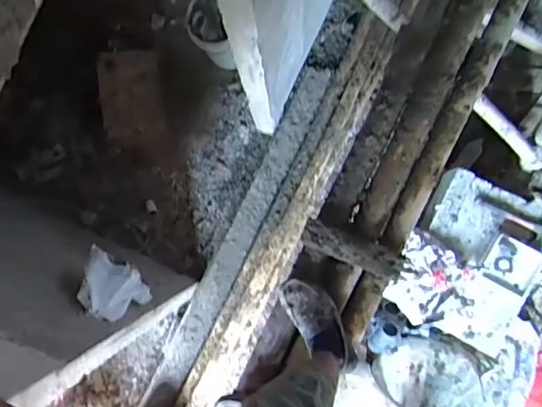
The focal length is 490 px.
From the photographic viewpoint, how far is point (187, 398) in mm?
2541

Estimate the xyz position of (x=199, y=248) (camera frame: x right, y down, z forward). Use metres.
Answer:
(-0.399, 0.252, 2.720)

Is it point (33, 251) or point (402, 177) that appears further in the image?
point (33, 251)

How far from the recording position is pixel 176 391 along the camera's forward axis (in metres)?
2.573

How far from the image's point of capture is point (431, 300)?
1.910 meters

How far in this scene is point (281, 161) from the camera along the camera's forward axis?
8.826 feet

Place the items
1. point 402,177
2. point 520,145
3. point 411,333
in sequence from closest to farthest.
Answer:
point 402,177, point 520,145, point 411,333

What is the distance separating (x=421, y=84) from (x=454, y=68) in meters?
0.093

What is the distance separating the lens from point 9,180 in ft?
8.517

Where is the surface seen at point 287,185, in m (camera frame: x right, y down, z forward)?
(0.090, -0.098, 2.678)

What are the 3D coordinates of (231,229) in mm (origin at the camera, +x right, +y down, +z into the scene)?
(-218, 144, 2665)

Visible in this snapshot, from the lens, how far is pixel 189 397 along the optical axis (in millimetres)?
2528

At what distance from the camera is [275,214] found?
264.5 cm

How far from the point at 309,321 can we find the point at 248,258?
4.877 feet

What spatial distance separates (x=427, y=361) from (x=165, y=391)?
1.382 meters

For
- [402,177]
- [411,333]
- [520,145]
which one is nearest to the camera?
[402,177]

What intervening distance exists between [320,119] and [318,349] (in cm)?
173.8

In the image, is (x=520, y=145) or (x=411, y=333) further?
(x=411, y=333)

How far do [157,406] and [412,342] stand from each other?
54.45 inches

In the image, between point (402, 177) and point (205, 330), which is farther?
point (205, 330)

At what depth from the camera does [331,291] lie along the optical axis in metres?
1.233

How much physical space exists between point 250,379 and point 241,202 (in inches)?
60.87

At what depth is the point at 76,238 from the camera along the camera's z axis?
8.826ft
